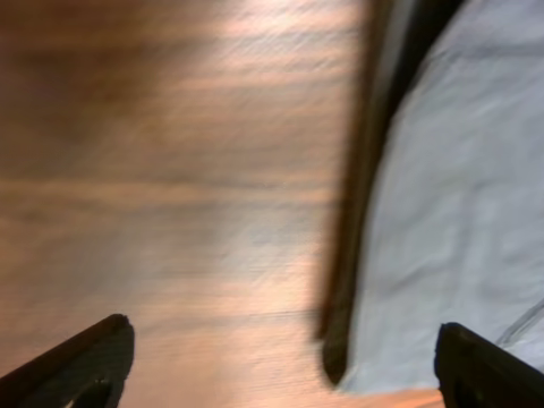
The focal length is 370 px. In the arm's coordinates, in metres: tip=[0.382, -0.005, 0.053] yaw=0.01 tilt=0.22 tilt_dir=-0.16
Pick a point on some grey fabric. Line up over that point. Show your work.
Grey fabric: pixel (506, 238)
Where the gripper would land: (252, 217)
Gap right in the picture ≈ 0.128 m
Gap up in the picture ≈ -0.027 m
Picture right, in the arm's axes = (cos(yaw), sin(yaw)) = (cos(0.01), sin(0.01)) = (1.000, 0.010)
Picture up, in the arm's axes = (-sin(yaw), cos(yaw)) = (-0.010, 1.000)
Move = gap right * picture right + gap up * picture up = 0.128 * (1.000, 0.010) + (-0.027) * (-0.010, 1.000) = (0.128, -0.026) m
Goal = tip + move = (0.382, -0.005) + (0.128, -0.026) = (0.510, -0.031) m
Length of the move = sqrt(0.128^2 + (-0.026)^2) = 0.131 m
Lined up to begin with (within 0.02 m)? 0.131 >= 0.02, so no
